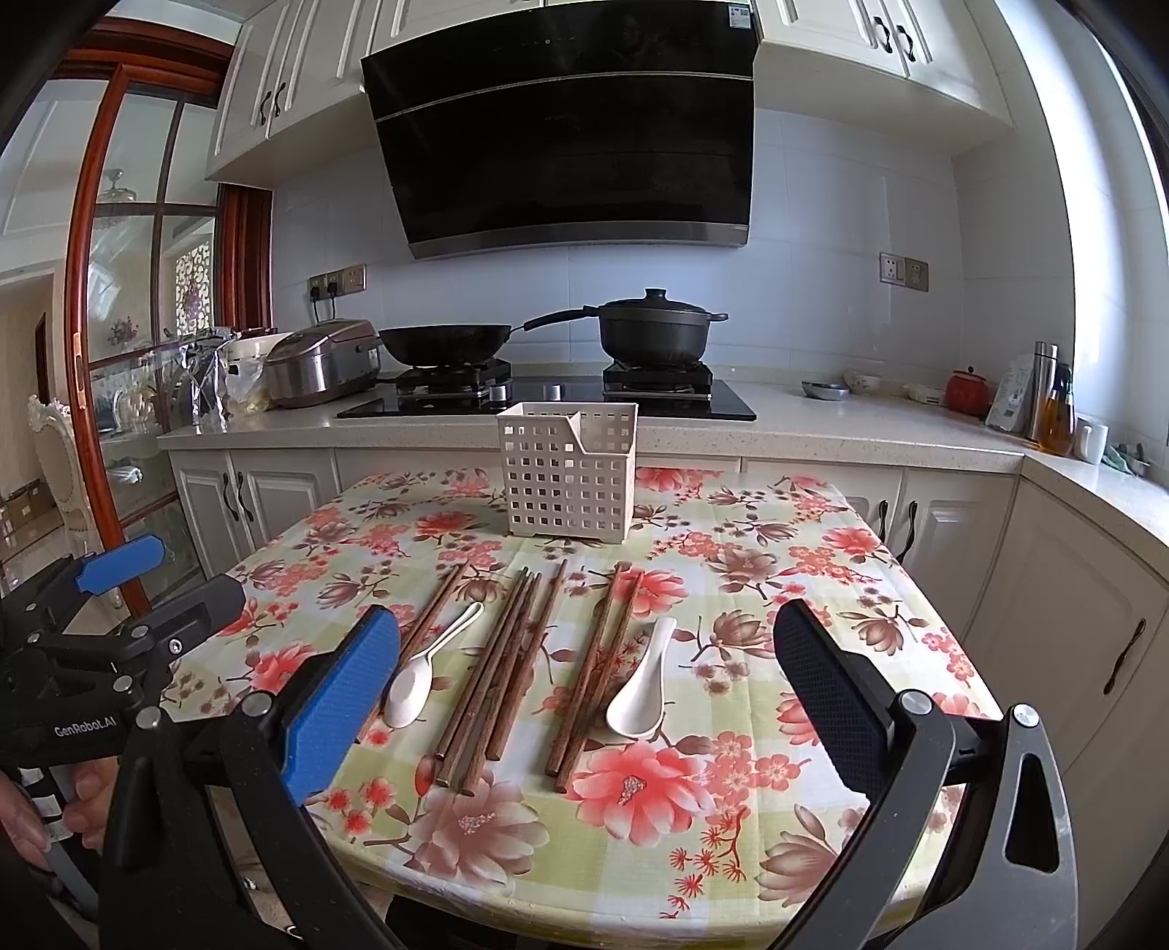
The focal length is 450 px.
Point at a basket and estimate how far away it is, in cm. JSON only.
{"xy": [566, 479], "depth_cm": 50.1}
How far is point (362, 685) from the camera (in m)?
0.09
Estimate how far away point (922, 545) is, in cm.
65.9
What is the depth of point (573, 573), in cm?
45.9
